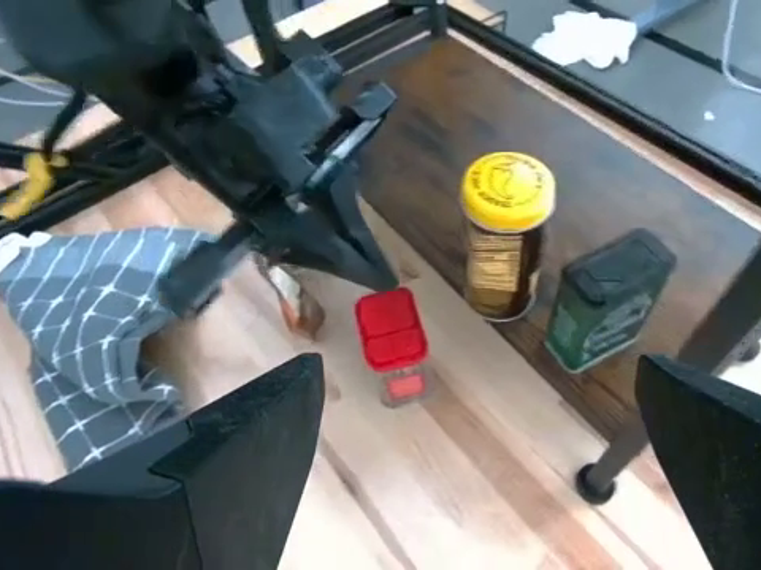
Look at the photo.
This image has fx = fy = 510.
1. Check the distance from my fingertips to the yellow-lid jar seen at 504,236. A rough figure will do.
I estimate 18 centimetres.
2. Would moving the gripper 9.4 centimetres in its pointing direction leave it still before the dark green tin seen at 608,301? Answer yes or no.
Yes
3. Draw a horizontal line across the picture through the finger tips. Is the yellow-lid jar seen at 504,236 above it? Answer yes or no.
Yes.
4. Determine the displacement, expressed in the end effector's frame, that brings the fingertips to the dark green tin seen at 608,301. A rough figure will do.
You'd move 8 centimetres to the right, 4 centimetres down and 15 centimetres forward.
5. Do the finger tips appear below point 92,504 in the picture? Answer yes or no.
No.
